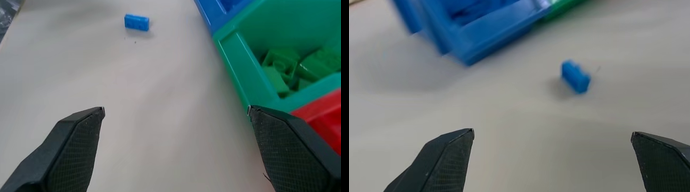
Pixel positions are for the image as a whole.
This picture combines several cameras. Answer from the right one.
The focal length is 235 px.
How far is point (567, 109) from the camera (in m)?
0.189
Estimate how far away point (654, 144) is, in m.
0.084
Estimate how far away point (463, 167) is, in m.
0.088
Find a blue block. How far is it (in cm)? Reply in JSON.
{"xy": [576, 76], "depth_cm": 19.5}
